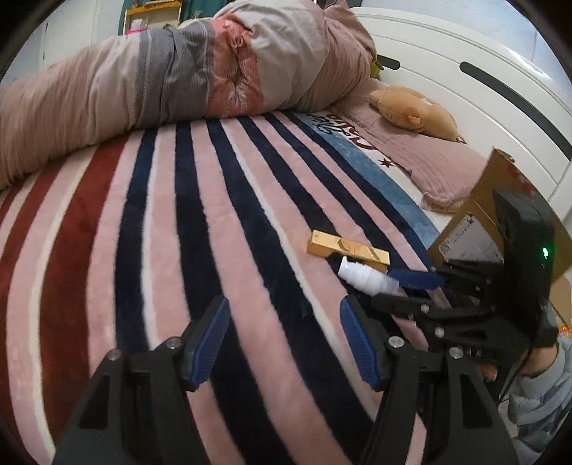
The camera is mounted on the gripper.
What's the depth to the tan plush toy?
roughly 36.6 cm
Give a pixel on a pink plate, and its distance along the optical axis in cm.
not in this picture
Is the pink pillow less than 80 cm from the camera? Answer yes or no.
yes
